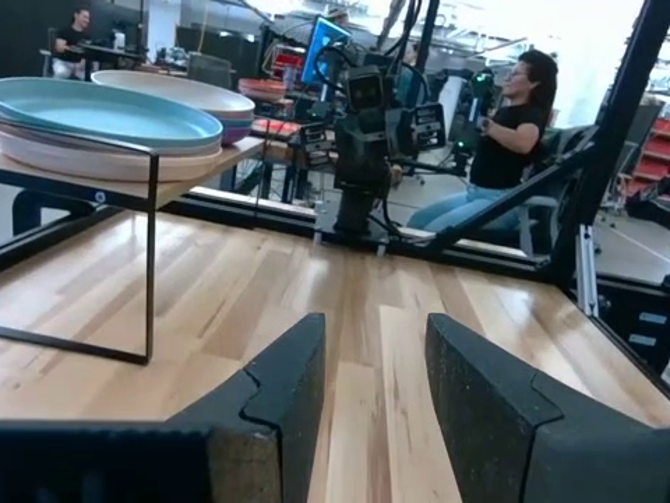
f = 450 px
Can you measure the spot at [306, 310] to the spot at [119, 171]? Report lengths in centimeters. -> about 26.3 cm
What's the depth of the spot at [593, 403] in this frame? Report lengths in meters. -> about 0.064 m
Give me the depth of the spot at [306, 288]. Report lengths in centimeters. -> about 57.8 cm
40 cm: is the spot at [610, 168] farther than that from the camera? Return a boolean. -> true
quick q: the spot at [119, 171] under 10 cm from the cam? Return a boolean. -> false
